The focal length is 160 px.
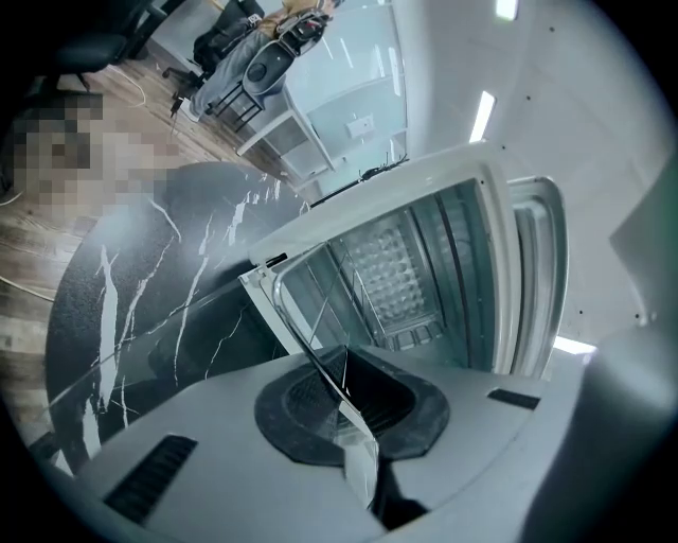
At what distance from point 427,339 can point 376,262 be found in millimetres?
225

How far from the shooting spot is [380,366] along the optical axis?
74 millimetres

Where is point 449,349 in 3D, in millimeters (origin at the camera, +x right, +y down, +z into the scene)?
(229, 172, 283)

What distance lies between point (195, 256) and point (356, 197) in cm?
14.5

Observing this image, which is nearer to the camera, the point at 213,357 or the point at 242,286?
the point at 213,357

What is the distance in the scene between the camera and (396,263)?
0.372 m

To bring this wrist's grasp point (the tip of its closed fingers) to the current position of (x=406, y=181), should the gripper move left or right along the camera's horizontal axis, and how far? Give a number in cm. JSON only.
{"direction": "right", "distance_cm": 4.0}

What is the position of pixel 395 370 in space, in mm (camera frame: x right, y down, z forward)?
(26, 50, 69)

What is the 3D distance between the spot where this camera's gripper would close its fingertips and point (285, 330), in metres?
0.071

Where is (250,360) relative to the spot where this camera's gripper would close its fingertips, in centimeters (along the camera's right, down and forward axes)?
(-9.1, 2.9, 1.2)

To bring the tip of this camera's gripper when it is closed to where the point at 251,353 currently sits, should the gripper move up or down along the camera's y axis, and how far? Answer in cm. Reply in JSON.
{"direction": "down", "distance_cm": 2.5}

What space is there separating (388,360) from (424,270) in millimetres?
335

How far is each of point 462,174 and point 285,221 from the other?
282 millimetres

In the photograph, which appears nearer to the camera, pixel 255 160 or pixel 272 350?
pixel 272 350

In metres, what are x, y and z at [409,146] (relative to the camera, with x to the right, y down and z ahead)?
(1.474, -2.691, 2.870)

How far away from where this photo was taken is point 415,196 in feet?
0.362

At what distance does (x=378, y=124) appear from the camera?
227.6cm

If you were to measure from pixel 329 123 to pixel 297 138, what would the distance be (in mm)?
588

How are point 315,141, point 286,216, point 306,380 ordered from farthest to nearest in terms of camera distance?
point 315,141 → point 286,216 → point 306,380

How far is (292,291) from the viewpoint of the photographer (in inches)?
6.91

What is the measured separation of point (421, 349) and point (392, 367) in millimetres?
324

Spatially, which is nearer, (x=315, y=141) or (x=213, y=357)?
(x=213, y=357)

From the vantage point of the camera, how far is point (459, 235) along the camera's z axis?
0.522 ft

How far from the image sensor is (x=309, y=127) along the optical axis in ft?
4.163

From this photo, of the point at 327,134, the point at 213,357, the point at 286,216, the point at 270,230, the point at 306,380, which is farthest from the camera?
the point at 327,134

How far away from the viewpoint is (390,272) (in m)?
0.381

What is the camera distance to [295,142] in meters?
2.174
